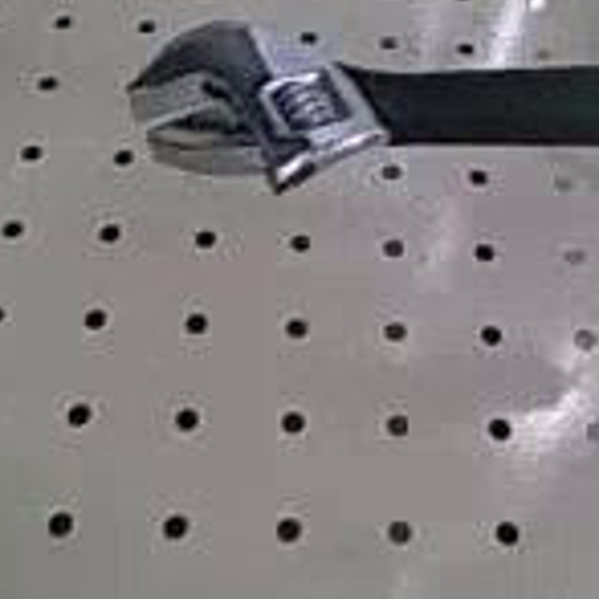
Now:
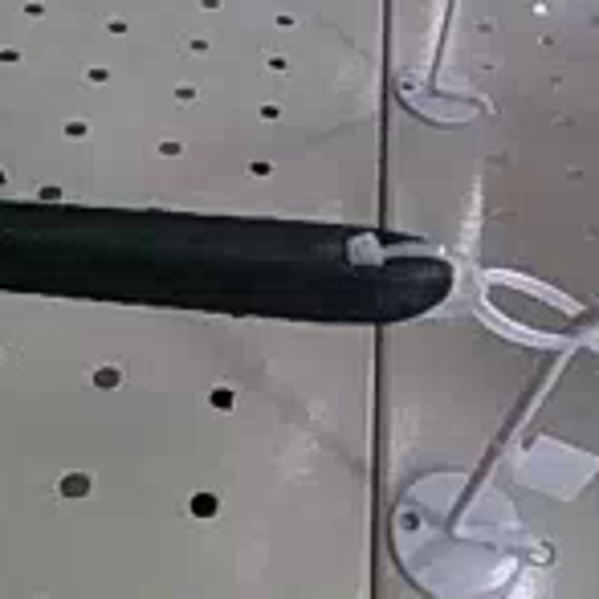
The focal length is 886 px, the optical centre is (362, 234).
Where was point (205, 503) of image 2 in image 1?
[575, 255]
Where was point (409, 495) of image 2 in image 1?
out of view
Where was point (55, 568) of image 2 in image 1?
[490, 305]
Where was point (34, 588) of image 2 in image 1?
[482, 319]
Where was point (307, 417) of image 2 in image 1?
out of view
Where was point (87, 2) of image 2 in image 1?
out of view
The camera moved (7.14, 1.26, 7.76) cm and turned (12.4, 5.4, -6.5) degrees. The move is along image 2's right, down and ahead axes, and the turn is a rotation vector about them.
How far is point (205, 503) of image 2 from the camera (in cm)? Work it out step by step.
In image 1: (575, 255)
Lens distortion: small
Without the rotation = (575, 255) rotated by (-12.4, -5.4, 6.5) degrees = (479, 468)
Shift in x = 479 - 205 = 274 px
Pixels from centre = 479 - 362 = 117 px
Depth = (focal length × move right - pixels from centre × move ahead) / shift = (886 × 7.14 - 117 × 7.76) / 274 = (6326.04 - 907.92) / 274 = 5418.12 / 274 = 19.8 cm
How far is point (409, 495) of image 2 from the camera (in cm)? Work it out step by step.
In image 1: out of view, so can't triangulate
Depth by eye ≈ 21.2 cm
